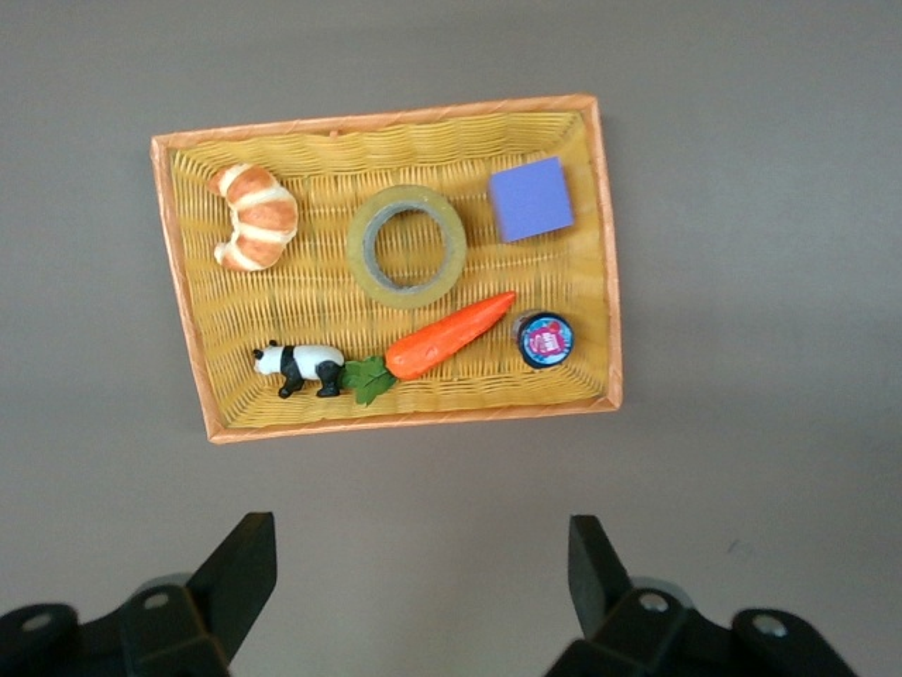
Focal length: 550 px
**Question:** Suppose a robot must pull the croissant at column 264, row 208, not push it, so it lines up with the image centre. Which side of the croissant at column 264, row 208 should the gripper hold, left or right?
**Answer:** Right.

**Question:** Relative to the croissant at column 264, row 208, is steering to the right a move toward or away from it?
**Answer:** Away from.

